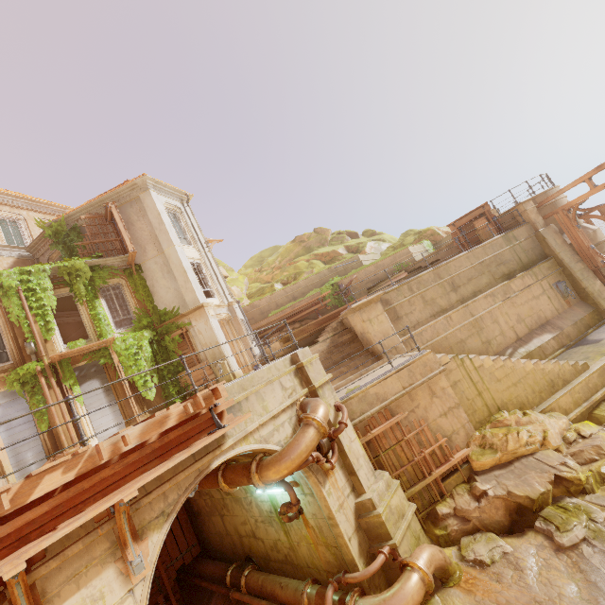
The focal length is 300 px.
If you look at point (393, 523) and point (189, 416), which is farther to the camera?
point (393, 523)

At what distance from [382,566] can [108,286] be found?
1738 centimetres

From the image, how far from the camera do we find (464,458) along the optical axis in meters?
9.26

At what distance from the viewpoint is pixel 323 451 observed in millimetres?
7293

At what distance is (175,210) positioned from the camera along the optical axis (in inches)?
782

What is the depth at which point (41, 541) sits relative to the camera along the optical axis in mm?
3488

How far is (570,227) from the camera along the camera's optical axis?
1524 centimetres

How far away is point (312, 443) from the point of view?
6.43 meters

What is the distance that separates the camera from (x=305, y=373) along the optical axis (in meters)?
8.18

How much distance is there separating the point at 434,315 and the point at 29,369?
17.8 meters

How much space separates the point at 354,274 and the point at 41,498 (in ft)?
63.4

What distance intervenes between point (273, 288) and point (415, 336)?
51.1 ft

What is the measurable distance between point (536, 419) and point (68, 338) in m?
27.9

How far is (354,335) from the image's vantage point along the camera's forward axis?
14.0 meters

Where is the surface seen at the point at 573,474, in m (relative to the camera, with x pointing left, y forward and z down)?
(-7.25, 8.09, 4.59)

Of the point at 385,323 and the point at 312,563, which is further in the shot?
the point at 385,323

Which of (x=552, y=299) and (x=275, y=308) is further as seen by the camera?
(x=275, y=308)

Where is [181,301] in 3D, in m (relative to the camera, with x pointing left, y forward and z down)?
(6.80, 17.06, -0.08)

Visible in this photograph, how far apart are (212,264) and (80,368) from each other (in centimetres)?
910

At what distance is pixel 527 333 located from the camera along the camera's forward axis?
45.9 feet

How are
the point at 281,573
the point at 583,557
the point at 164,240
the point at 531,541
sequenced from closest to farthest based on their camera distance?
the point at 583,557
the point at 531,541
the point at 281,573
the point at 164,240

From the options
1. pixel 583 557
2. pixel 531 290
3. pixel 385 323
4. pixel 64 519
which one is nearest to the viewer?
pixel 64 519

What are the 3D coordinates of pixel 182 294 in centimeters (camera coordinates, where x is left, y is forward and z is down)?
(676, 1711, -45)
